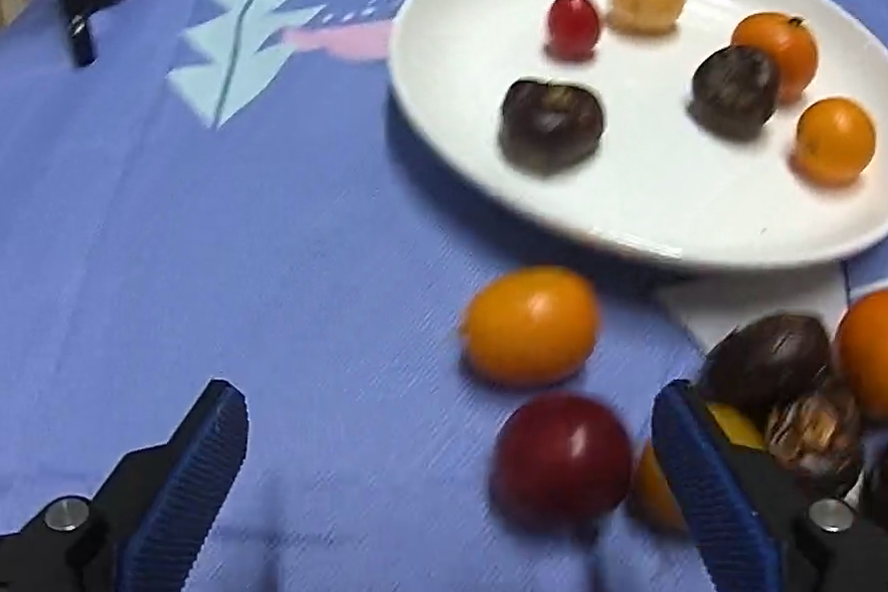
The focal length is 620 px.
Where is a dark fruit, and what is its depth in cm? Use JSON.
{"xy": [554, 124], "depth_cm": 23.1}
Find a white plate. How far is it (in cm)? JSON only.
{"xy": [666, 192], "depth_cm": 23.2}
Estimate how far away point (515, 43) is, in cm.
30.1
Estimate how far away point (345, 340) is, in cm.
20.3
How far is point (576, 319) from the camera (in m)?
0.173
